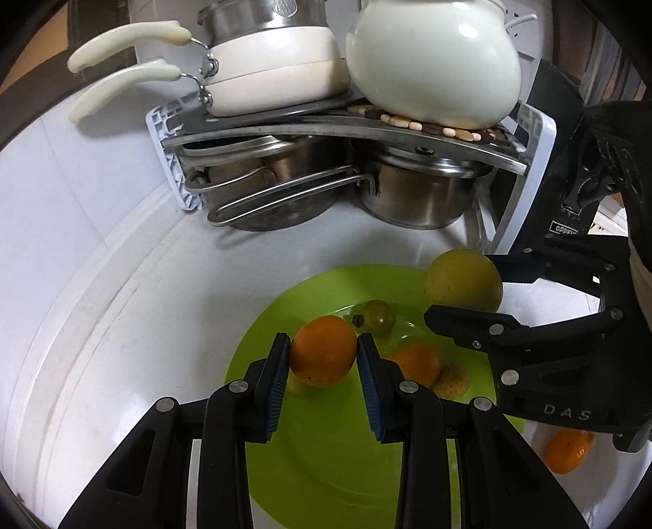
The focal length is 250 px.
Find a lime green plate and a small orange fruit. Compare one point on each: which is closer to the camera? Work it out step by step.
Lime green plate: pixel (322, 473), depth ≈ 12.6 cm
Small orange fruit: pixel (324, 346), depth ≈ 10.0 cm
Depths: 10.0 < 12.6
Closer to the camera: small orange fruit
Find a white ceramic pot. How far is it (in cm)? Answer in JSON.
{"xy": [435, 81], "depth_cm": 11.6}
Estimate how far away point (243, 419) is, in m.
0.06
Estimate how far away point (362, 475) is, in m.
0.12
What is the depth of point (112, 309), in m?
0.23
